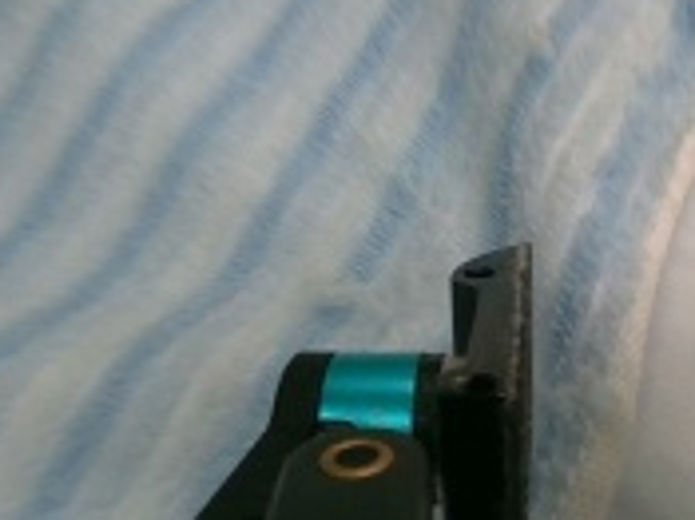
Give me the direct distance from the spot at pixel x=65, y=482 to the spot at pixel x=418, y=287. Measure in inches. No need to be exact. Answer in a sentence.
My estimate is 2 inches.
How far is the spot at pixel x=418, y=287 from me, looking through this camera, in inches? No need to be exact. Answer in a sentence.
The depth is 5 inches.
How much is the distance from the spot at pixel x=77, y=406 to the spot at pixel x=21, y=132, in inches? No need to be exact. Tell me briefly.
~2 inches
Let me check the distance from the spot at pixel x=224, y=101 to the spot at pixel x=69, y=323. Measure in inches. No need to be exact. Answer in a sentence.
It comes to 2 inches.
